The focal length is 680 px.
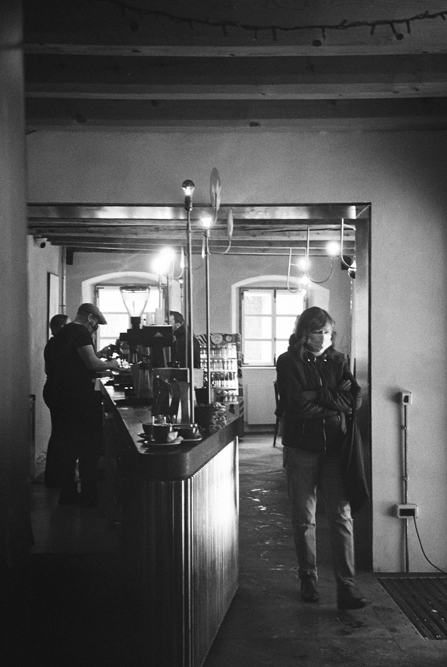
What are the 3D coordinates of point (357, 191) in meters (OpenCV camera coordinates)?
(0.87, -0.93, 4.41)

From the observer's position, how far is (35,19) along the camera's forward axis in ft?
9.75

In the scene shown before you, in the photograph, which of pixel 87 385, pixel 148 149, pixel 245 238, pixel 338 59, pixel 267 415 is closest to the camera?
pixel 338 59

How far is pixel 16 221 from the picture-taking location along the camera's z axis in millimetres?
565

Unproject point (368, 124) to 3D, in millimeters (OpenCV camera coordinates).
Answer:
(923, -1325, 4301)

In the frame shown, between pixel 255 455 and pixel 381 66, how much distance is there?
20.7ft

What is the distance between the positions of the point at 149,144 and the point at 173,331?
1816mm

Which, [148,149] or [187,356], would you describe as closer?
[187,356]

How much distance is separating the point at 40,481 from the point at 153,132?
14.0 ft

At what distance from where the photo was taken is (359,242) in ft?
15.3

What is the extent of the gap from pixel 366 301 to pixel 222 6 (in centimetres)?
216

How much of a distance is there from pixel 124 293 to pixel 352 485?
4207mm

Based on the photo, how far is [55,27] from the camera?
2.96 m

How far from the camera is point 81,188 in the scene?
437 cm

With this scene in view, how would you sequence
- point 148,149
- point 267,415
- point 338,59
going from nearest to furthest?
point 338,59, point 148,149, point 267,415

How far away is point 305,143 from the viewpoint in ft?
14.5

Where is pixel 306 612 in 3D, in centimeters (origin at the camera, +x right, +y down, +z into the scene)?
(44, 148, 361)

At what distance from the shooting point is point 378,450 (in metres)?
4.37

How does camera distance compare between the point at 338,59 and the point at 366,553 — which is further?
the point at 366,553

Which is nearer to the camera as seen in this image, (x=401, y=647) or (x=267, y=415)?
(x=401, y=647)

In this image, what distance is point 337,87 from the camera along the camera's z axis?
143 inches

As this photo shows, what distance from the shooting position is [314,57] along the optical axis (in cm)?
361

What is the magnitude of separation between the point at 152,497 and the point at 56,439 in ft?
12.5
